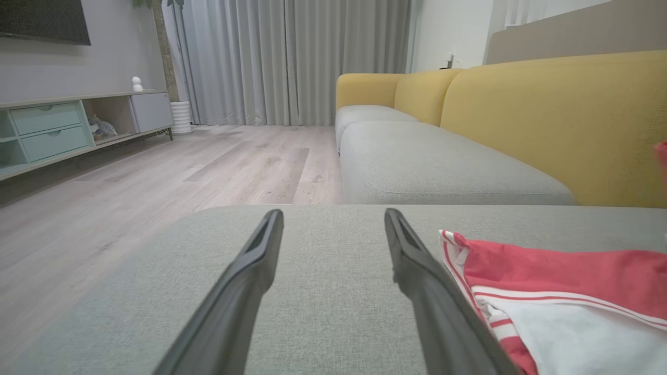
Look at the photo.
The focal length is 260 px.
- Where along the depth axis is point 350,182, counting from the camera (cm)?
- About 85.6 cm.
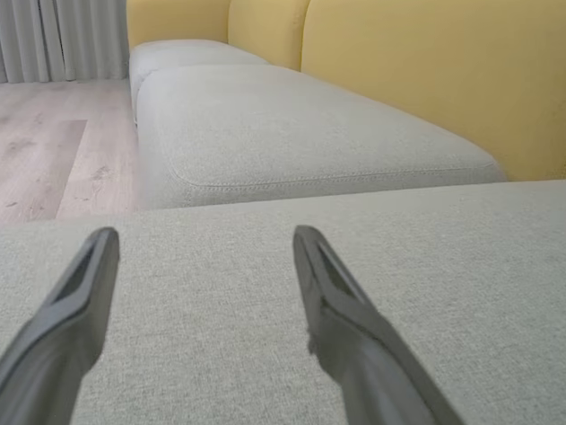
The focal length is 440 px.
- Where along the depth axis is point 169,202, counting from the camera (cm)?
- About 62.1 cm.
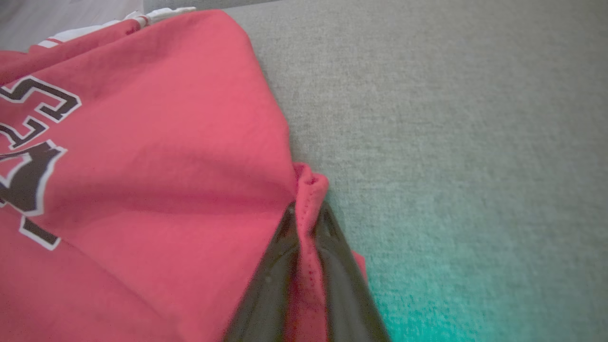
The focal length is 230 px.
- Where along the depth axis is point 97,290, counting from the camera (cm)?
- About 9.6 cm.
